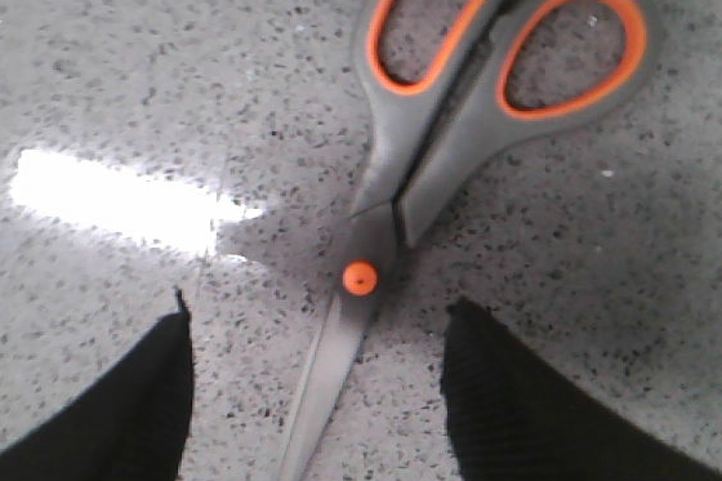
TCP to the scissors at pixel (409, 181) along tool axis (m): 0.075
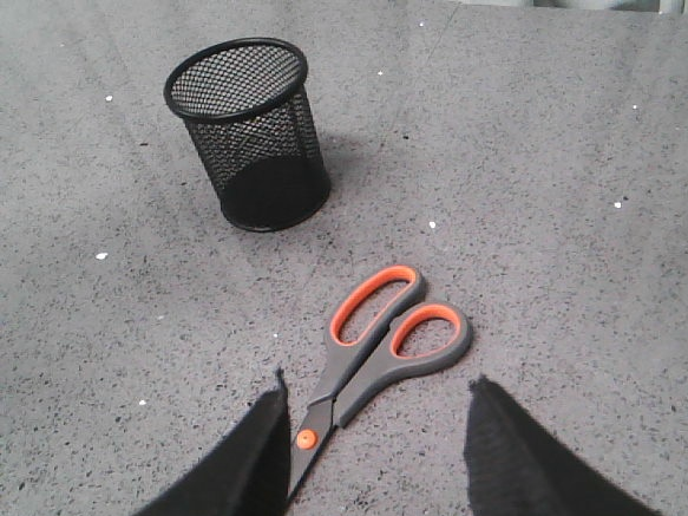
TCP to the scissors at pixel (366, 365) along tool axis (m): 0.177
